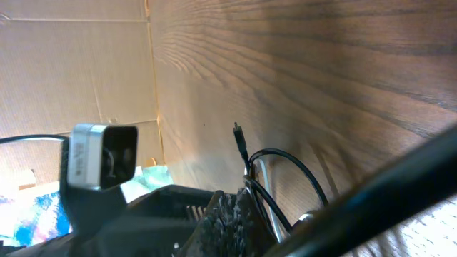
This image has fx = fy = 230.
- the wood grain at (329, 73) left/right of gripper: Right.
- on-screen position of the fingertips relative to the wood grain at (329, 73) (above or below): Below.
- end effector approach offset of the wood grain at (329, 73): 7.4 cm.
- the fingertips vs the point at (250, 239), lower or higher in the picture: Higher.
